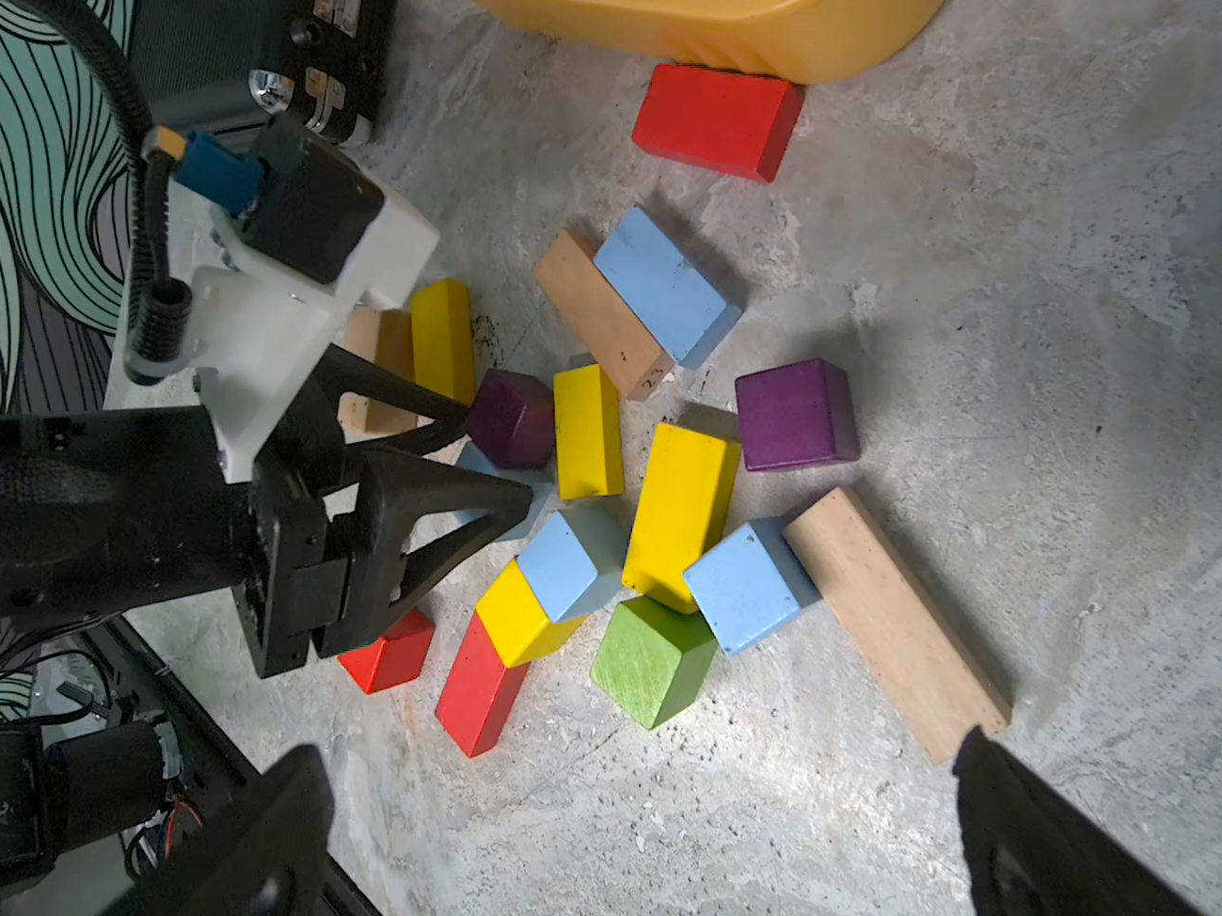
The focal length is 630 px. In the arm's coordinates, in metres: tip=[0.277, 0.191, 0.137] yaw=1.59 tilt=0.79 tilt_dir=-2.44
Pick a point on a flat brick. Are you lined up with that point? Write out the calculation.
Flat brick: pixel (668, 287)
Where the gripper would land if lowered vertically: (842, 639)
Gap right in the picture: about -0.060 m
Gap up in the picture: about 0.115 m
Picture right, in the arm's axes = (cos(yaw), sin(yaw)) = (cos(1.59), sin(1.59)) = (-0.019, 1.000)
Picture up, in the arm's axes = (-sin(yaw), cos(yaw)) = (-1.000, -0.019)
Move = gap right * picture right + gap up * picture up = -0.060 * (-0.019, 1.000) + 0.115 * (-1.000, -0.019) = (-0.114, -0.062) m
New position = tip + move = (0.277, 0.191) + (-0.114, -0.062) = (0.163, 0.129) m
Length of the move = sqrt((-0.114)^2 + (-0.062)^2) = 0.130 m
Lined up (within 0.02 m)? 0.130 >= 0.02, so no
